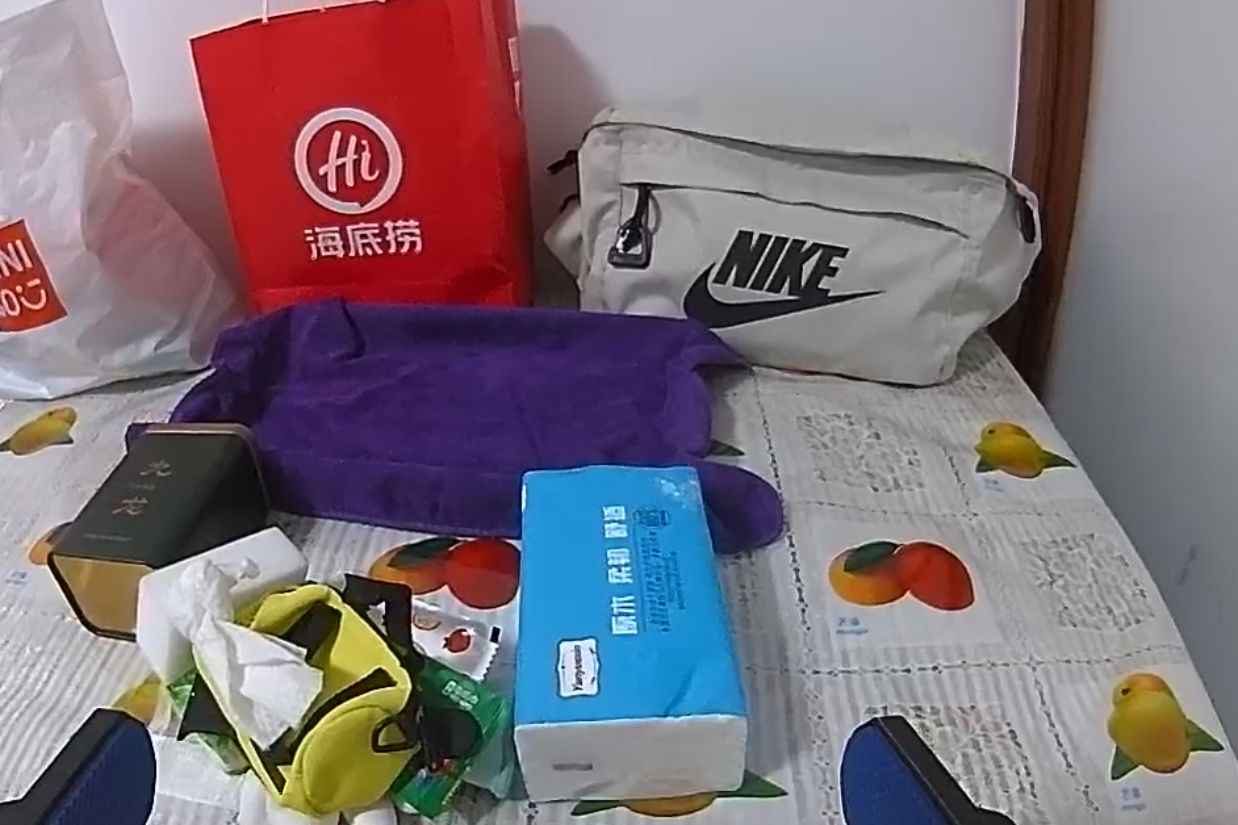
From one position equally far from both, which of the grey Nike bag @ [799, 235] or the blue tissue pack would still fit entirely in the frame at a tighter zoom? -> the blue tissue pack
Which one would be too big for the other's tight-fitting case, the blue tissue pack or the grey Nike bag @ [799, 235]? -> the grey Nike bag
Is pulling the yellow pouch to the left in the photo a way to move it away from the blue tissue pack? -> yes
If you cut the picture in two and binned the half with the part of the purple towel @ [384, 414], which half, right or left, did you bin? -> left
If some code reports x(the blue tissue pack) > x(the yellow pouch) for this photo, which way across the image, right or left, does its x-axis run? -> right
